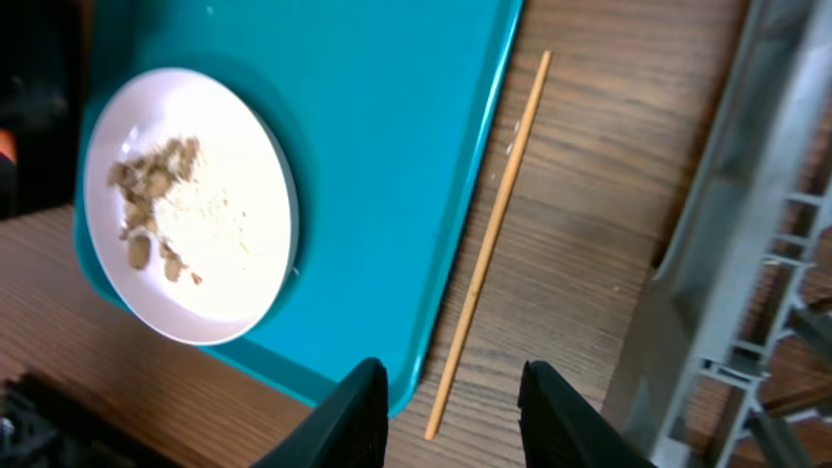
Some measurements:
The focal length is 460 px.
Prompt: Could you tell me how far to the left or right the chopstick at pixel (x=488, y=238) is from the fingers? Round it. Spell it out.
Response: Right by two centimetres

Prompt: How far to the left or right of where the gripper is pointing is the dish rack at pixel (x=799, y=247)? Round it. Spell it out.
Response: Right by fifteen centimetres

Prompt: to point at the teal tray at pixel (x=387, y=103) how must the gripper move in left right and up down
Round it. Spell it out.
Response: Left by four centimetres and up by two centimetres

